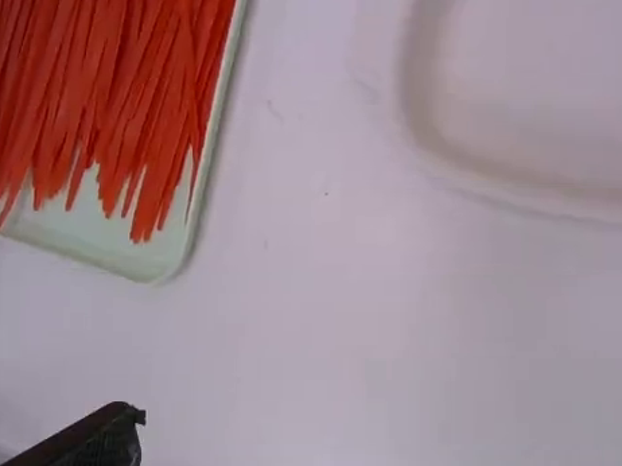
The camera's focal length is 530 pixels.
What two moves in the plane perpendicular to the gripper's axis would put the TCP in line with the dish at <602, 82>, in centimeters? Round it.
right 11 centimeters, up 2 centimeters
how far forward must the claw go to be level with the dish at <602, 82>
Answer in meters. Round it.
0.22 meters
